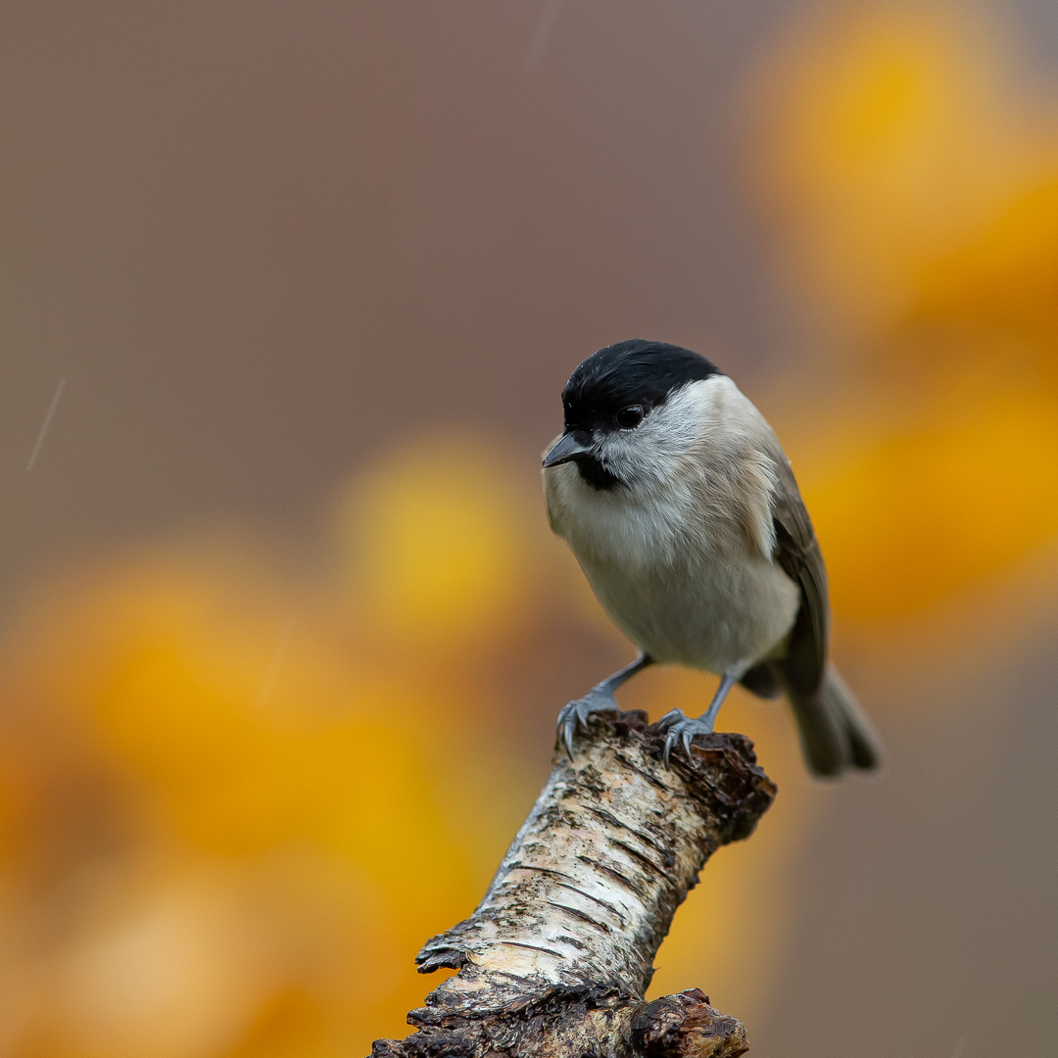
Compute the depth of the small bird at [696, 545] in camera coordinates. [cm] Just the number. 28.8
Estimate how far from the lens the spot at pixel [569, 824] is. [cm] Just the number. 21.4
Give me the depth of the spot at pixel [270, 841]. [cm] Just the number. 22.5
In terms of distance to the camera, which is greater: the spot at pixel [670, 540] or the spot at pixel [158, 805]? spot at pixel [670, 540]
